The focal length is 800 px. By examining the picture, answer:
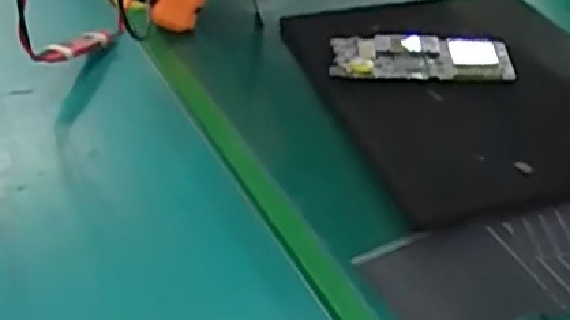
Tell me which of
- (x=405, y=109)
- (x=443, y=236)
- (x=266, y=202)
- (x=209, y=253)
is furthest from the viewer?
(x=209, y=253)

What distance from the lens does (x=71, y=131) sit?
65.9cm

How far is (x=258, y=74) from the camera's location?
2.568 feet

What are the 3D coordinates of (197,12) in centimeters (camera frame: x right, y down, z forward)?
(-7.7, -13.2, 74.2)

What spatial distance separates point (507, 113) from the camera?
58.5 cm

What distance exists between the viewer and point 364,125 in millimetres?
611

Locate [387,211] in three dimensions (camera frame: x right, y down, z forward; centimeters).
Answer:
(6.9, 3.5, 53.1)

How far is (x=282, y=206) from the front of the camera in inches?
21.29

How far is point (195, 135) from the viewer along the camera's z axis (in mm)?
614

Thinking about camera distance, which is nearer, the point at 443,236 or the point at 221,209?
the point at 443,236

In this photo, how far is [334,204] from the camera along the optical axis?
53.8 cm

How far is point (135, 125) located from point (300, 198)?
0.524 ft

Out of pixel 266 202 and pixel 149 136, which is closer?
pixel 266 202

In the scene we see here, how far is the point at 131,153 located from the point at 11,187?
0.093 metres

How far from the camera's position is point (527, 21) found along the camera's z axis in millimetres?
702

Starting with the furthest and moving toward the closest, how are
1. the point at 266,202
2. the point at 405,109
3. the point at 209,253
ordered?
the point at 209,253, the point at 405,109, the point at 266,202

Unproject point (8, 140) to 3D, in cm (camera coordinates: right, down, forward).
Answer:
(-20.7, -1.4, 64.4)

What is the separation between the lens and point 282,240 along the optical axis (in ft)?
1.652

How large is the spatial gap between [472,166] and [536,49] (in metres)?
0.186

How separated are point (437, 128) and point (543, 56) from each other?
5.93 inches

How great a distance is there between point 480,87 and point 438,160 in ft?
0.313

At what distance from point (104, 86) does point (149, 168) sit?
0.072 m

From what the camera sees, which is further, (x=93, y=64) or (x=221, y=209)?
(x=93, y=64)
